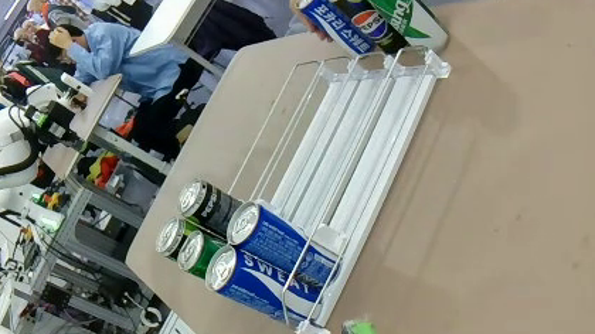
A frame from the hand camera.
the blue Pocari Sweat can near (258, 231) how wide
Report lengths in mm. That'd be about 46 mm.
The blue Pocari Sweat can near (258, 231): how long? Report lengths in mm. My estimate is 129 mm.
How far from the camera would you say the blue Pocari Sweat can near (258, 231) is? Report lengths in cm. I'd estimate 53.2 cm.
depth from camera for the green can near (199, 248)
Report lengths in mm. 604 mm from the camera.
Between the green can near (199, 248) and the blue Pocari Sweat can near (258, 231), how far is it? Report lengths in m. Approximately 0.101 m.
